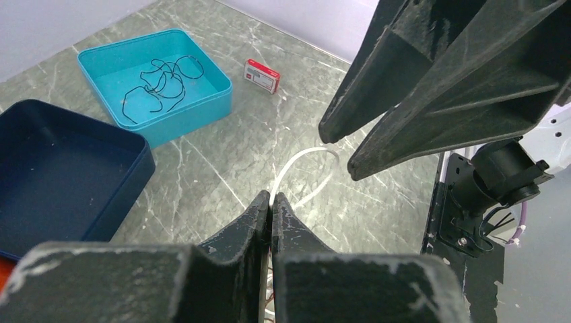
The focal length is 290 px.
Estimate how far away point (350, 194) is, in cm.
47.0
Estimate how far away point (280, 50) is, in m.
0.647
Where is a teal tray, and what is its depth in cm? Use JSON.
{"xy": [188, 124], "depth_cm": 46.3}
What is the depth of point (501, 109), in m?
0.124
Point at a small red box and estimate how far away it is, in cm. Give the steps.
Position in the image: (262, 75)
Endpoints: (244, 66), (278, 84)
Span in pixels = sqrt((278 - 244)**2 + (84 - 66)**2) = 38 px
Real span ~ 7.6 cm
Distance = focal length * real span / span in pixels = 290 * 7.6 / 38 = 58.0 cm
